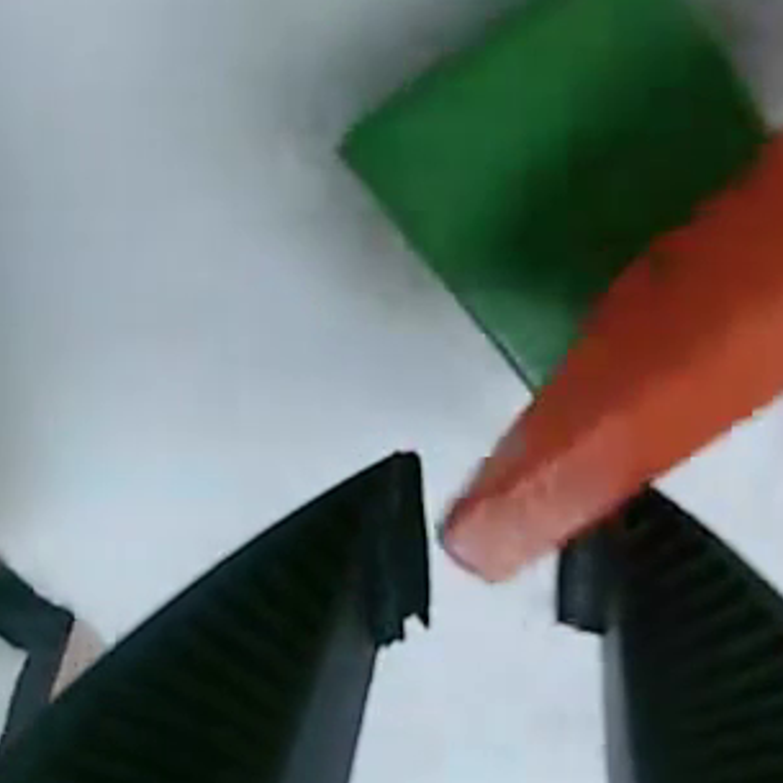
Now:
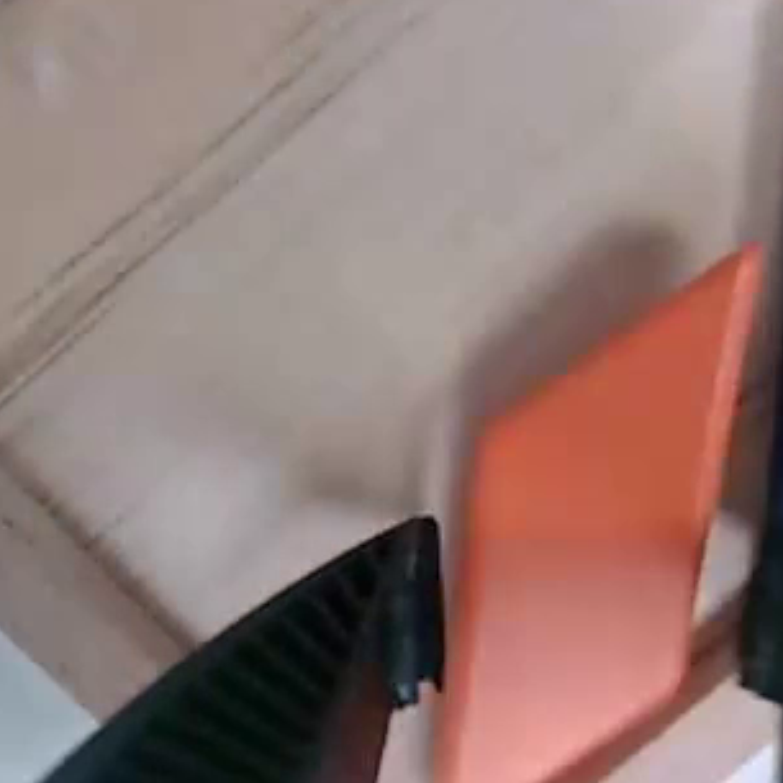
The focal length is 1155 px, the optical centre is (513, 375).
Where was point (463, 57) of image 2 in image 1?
out of view
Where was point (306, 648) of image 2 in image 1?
on the gripper
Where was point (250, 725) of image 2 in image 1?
on the gripper
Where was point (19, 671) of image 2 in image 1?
out of view
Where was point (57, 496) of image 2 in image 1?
out of view
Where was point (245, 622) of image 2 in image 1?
on the gripper
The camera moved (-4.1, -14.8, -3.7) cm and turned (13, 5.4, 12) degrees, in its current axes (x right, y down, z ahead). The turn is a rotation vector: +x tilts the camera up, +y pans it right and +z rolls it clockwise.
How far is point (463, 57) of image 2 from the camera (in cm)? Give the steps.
In image 1: out of view, so can't triangulate
Depth by eye: about 12.0 cm
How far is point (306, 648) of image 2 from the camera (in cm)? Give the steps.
In image 1: it moves with the camera, so can't triangulate
Depth by eye: about 10.4 cm
